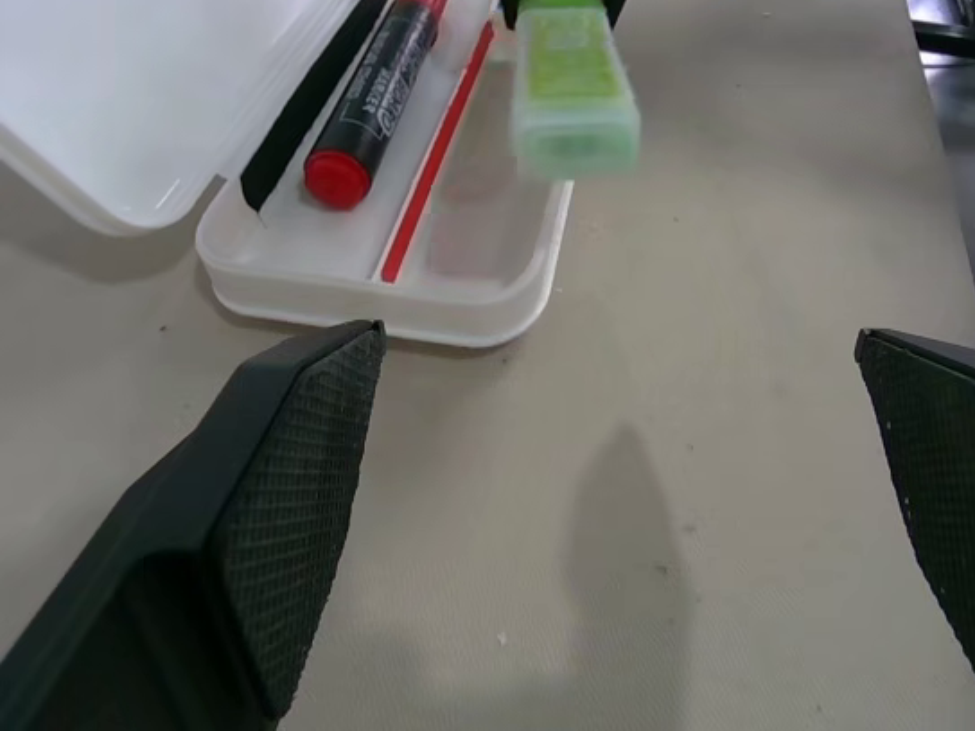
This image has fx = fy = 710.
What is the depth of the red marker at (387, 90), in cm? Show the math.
Physical size ~ 1.7 cm
Endpoints: (355, 74), (406, 100)
Apparent size = sqrt((406 - 355)**2 + (100 - 74)**2) = 57 px
Depth = focal length * physical size / apparent size = 710 * 1.7 / 57 = 21.2 cm
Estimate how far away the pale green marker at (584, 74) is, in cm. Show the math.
Physical size ~ 2.3 cm
Endpoints: (516, 74), (625, 74)
Apparent size = 625 - 516 = 109 px
Depth = focal length * physical size / apparent size = 710 * 2.3 / 109 = 15.0 cm
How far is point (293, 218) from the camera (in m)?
0.20
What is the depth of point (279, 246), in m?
0.20
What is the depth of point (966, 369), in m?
0.08
